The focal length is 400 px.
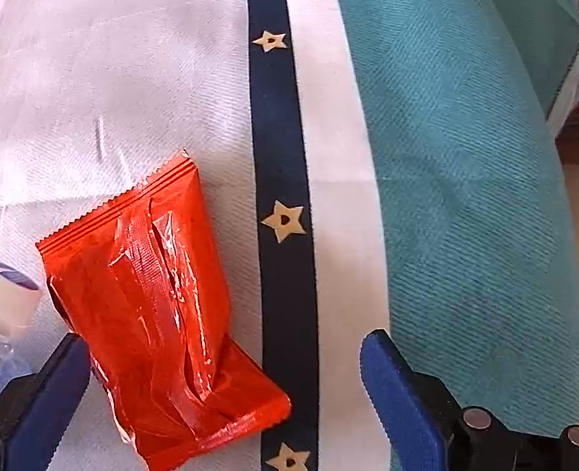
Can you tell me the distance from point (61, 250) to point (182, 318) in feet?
0.231

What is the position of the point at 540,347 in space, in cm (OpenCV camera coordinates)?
(9.8, 4.2, 12.9)

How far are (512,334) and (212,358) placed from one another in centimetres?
10.9

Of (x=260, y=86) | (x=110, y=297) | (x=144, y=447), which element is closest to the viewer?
(x=144, y=447)

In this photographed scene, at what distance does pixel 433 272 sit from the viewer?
0.141 meters

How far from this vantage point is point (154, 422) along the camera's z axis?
0.127 meters

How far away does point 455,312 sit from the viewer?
137 mm

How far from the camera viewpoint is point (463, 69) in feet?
0.522

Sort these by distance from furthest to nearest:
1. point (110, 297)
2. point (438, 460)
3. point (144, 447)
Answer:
point (110, 297), point (144, 447), point (438, 460)

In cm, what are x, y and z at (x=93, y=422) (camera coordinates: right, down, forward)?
(-7.9, 8.0, 14.1)

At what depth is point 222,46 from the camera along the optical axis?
178 millimetres

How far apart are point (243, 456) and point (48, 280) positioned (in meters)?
0.108

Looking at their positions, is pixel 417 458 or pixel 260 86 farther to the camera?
pixel 260 86

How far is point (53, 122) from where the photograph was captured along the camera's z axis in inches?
7.03

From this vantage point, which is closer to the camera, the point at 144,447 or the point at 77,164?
the point at 144,447

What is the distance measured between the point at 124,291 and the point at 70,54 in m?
0.150

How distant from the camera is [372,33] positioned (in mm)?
171

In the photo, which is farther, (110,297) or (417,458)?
(110,297)

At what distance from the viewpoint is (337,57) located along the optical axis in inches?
6.68

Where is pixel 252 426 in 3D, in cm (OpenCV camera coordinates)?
(-1.0, 5.9, 11.5)

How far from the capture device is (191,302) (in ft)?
0.421

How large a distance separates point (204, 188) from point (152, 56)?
0.083 meters

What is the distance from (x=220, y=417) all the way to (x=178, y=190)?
83mm
